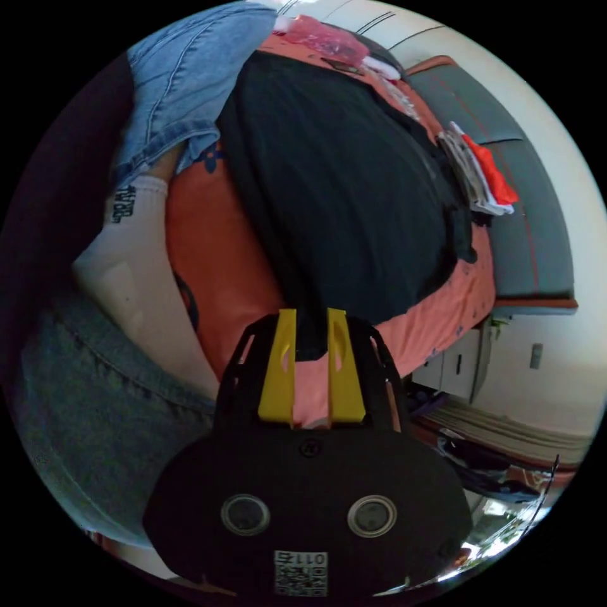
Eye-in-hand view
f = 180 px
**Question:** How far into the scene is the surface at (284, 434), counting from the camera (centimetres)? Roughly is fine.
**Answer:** 5

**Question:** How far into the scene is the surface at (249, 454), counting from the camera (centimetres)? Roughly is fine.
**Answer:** 4

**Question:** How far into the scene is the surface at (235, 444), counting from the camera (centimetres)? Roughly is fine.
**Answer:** 4

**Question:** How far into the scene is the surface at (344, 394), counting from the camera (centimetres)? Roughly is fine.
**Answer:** 7

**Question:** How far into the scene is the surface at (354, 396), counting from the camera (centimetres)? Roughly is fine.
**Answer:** 6

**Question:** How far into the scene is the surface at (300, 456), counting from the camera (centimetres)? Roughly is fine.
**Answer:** 4

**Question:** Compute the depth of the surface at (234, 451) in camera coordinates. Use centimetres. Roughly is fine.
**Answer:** 4

